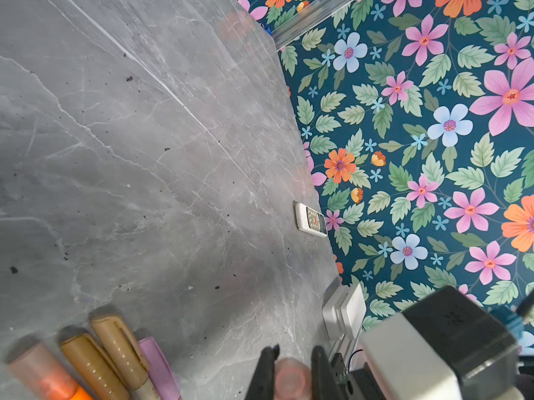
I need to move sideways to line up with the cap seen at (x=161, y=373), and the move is 0.11 metres left.
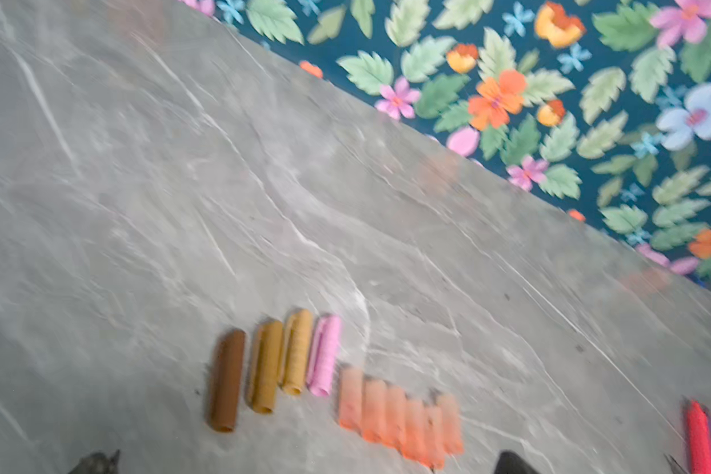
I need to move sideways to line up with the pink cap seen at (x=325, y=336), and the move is 0.01 metres right.
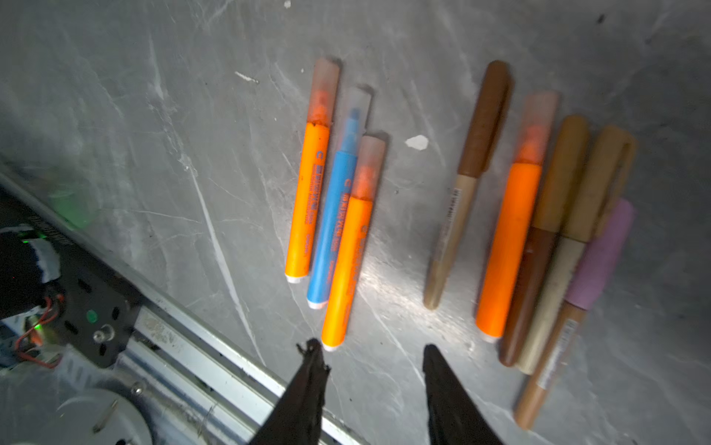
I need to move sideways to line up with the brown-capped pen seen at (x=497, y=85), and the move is 0.07 metres right.
